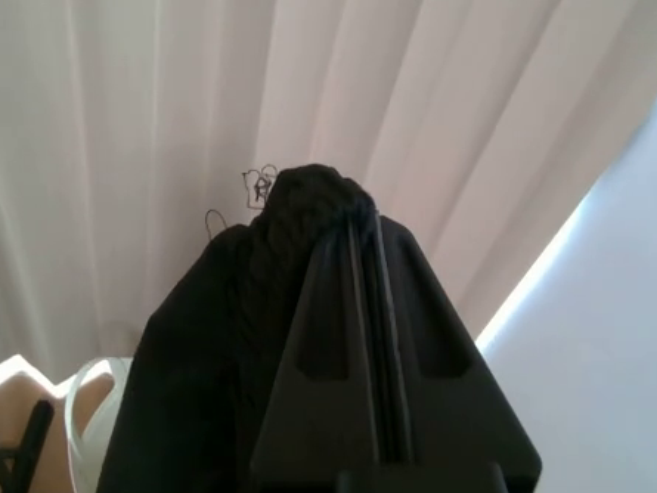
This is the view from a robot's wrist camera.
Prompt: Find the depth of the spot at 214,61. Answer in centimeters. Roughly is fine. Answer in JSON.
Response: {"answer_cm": 71}

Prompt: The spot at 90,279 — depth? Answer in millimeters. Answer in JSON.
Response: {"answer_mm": 1028}

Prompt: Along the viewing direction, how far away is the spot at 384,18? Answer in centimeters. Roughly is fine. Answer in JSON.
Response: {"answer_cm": 68}

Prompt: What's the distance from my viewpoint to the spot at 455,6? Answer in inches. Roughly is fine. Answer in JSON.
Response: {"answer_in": 27}

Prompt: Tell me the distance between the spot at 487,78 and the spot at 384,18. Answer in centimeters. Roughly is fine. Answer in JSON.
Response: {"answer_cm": 19}

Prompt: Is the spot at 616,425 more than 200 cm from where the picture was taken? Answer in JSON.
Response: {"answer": false}

